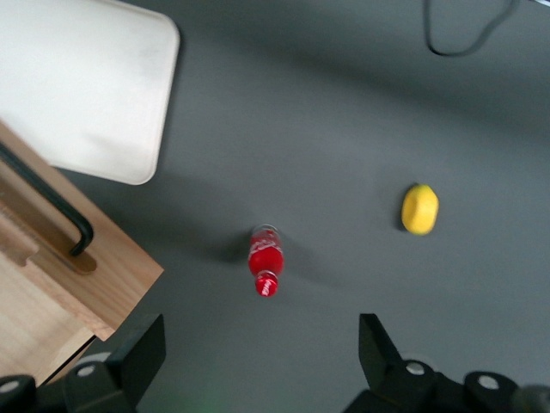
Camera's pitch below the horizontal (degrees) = 76
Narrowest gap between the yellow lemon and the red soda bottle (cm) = 21.4
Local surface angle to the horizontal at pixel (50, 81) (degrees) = 0
